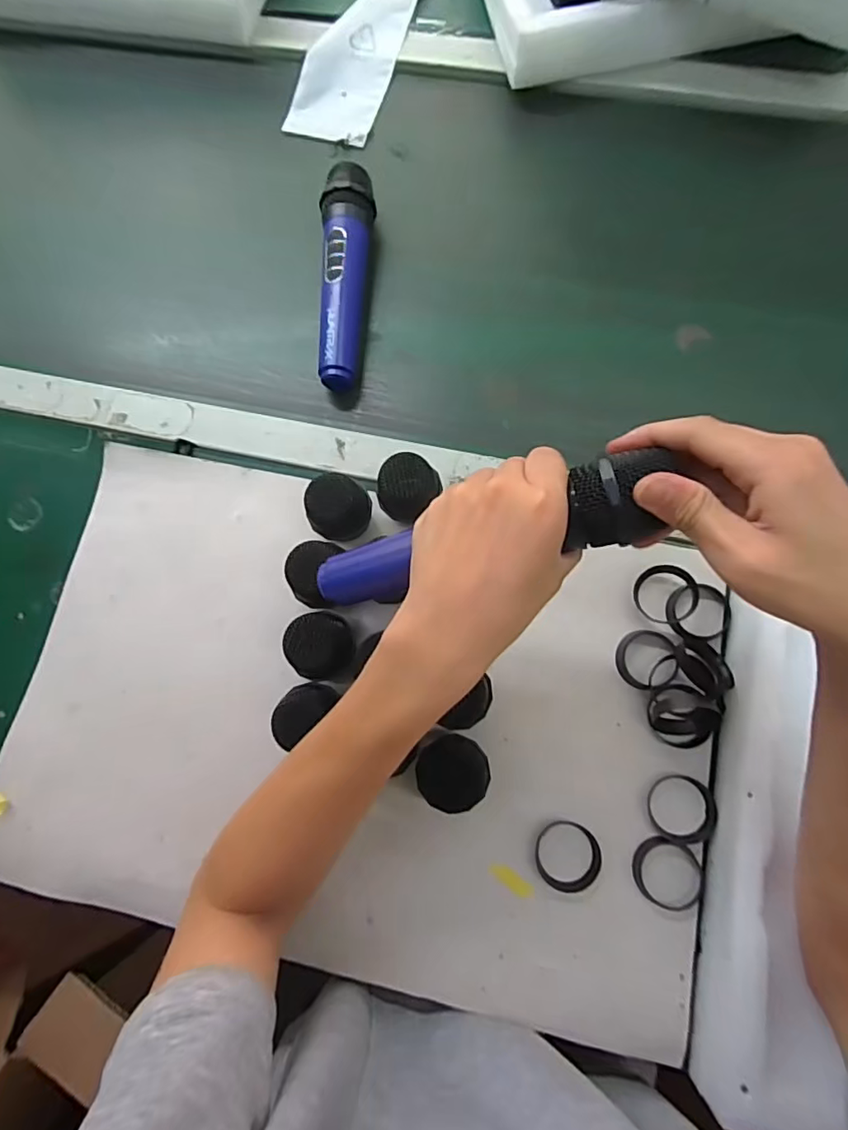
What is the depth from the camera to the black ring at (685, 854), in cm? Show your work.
Edges: (668, 837), (668, 912)
True size across the line of sight ≈ 5.1 cm
Size in the image = 912 − 837 = 75 px
Focal length ≈ 530 px
Distance = focal length × true size / size in the image = 530 × 5.1 / 75 = 36.0 cm
